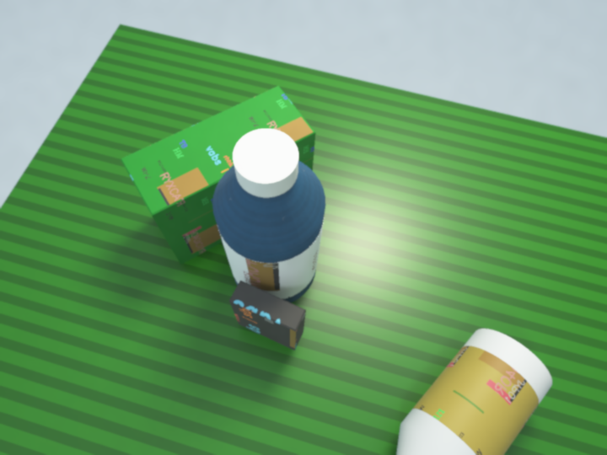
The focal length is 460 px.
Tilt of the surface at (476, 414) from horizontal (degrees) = 6
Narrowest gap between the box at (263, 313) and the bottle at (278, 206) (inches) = 0.2
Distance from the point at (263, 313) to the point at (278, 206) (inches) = 2.9
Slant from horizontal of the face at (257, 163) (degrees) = 0
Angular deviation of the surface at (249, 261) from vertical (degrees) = 0
